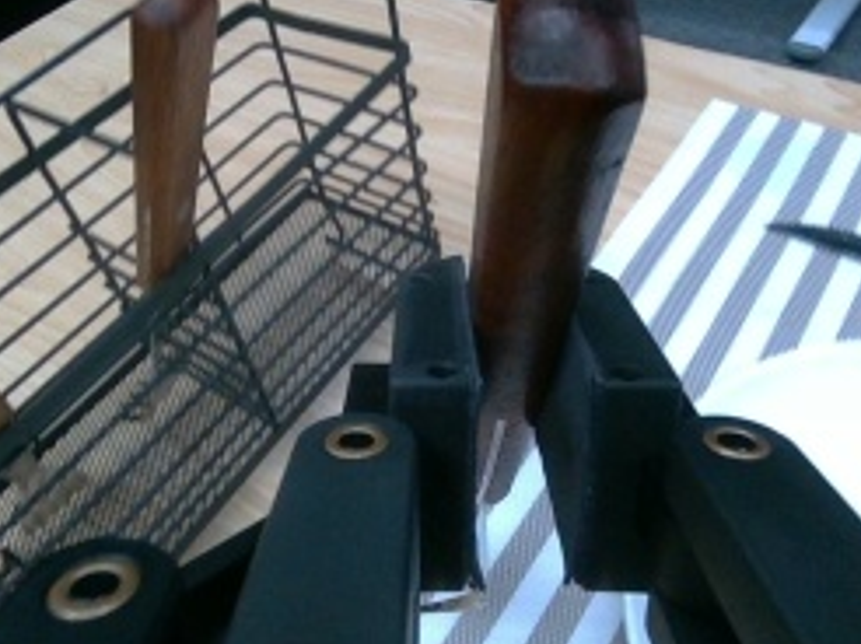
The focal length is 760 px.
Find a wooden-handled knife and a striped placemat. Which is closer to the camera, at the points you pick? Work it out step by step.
Wooden-handled knife: pixel (173, 19), depth ≈ 14.1 cm
Striped placemat: pixel (743, 295), depth ≈ 33.1 cm
Comparison: 14.1 < 33.1
Closer: wooden-handled knife
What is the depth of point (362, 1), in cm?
55.7
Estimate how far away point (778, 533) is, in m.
0.06
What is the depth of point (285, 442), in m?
0.31
